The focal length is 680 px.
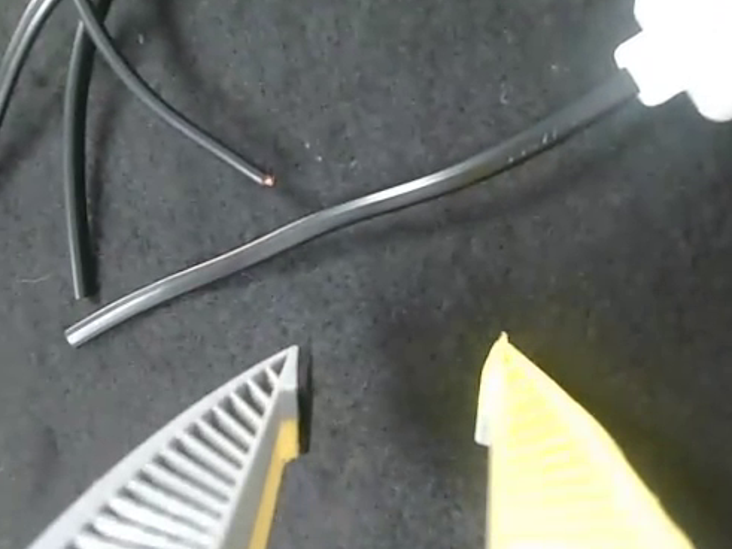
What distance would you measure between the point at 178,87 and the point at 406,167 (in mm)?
60

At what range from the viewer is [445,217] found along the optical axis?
138 millimetres

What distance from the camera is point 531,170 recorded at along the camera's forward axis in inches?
5.23

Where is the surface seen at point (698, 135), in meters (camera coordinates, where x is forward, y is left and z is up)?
(0.124, -0.060, 0.025)

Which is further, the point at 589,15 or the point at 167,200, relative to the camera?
the point at 167,200

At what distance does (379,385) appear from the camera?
0.459 ft

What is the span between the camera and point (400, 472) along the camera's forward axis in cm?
13.8

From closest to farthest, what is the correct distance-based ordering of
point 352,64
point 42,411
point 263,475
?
point 263,475 → point 352,64 → point 42,411

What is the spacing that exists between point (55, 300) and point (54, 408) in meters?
0.03

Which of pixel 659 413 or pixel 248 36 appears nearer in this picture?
pixel 659 413

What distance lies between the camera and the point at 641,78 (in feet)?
0.38

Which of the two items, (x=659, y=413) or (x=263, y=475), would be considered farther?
(x=659, y=413)

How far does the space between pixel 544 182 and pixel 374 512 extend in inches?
2.91

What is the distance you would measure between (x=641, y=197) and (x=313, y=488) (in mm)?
87

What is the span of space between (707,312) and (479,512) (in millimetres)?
56

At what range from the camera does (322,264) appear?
145 millimetres

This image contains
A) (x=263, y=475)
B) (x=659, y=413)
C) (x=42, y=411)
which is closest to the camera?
(x=263, y=475)

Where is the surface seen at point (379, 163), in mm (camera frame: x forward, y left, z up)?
(142, -3, 23)

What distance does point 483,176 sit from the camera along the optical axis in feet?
0.44

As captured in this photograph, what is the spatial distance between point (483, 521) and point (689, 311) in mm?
54

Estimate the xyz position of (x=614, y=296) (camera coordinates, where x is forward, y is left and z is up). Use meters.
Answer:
(0.127, -0.046, -0.004)

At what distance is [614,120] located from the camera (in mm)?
129

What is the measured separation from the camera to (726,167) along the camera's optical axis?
0.403 feet
